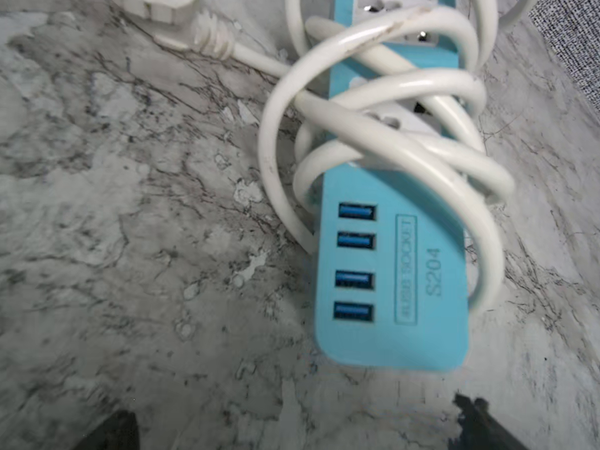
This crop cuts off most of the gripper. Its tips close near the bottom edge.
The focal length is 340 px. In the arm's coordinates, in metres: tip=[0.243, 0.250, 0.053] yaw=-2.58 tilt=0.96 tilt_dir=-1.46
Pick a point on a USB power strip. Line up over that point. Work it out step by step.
USB power strip: pixel (394, 282)
Spot straight below the gripper: (254, 418)
Error right in the image ≈ 0.020 m
Error up in the image ≈ 0.041 m
Image right, in the arm's axes = (cos(yaw), sin(yaw)) = (cos(-2.58), sin(-2.58)) = (-0.846, -0.533)
Image up, in the arm's axes = (-sin(yaw), cos(yaw)) = (0.533, -0.846)
Move = error right × image right + error up × image up = 0.020 × (-0.846, -0.533) + 0.041 × (0.533, -0.846) = (0.005, -0.045) m
Target = tip + move = (0.243, 0.250) + (0.005, -0.045) = (0.248, 0.205) m
Length of the move = √(0.005² + (-0.045)²) = 0.045 m
Lined up before the move (within 0.02 m)? 0.045 ≥ 0.02, so no
